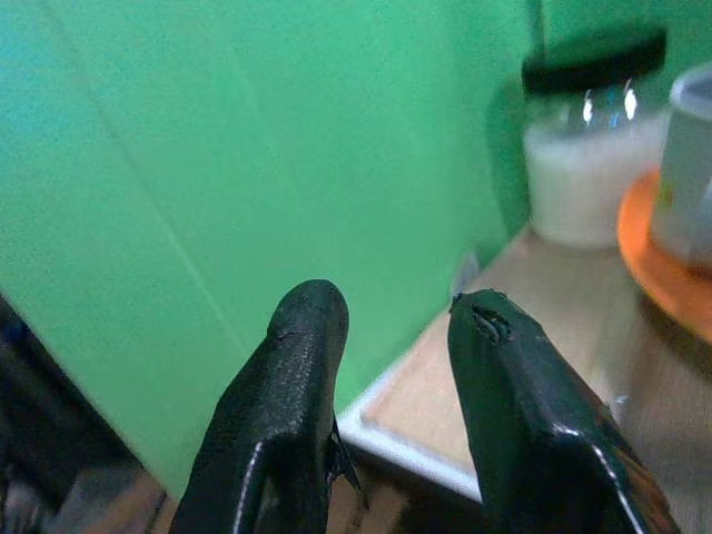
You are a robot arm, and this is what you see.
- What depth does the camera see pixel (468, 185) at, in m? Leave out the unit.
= 0.375
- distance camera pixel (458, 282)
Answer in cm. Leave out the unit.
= 38.0
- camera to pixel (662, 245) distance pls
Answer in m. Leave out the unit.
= 0.231
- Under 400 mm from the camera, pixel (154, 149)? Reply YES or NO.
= YES
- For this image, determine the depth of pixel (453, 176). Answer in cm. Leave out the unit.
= 36.2
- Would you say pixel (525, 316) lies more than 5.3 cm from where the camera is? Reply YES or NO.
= YES
